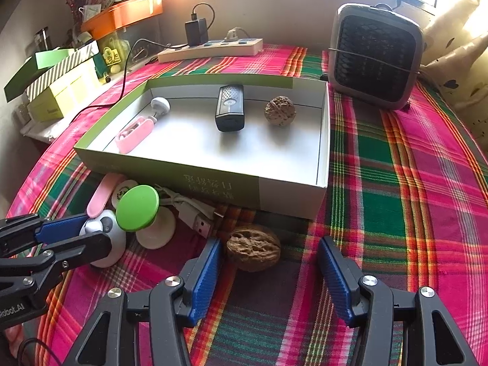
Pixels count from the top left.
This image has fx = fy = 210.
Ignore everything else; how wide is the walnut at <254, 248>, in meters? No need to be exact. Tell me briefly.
I'd estimate 0.03 meters.
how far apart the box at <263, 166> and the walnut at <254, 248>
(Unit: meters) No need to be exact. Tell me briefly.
Approximately 0.08 meters.
